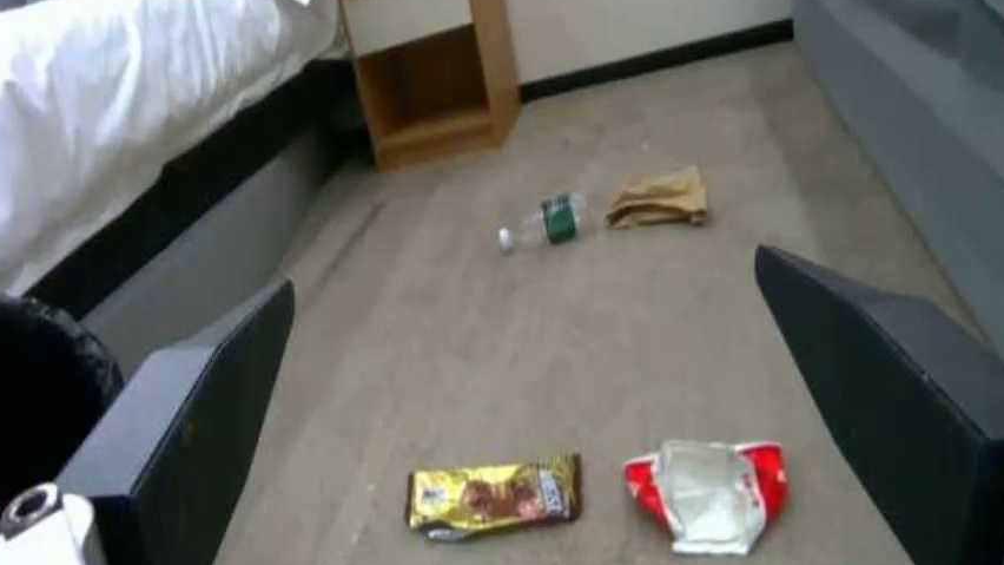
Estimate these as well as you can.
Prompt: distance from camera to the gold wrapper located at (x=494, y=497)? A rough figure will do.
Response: Around 67cm

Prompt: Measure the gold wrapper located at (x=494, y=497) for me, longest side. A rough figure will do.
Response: Around 20cm

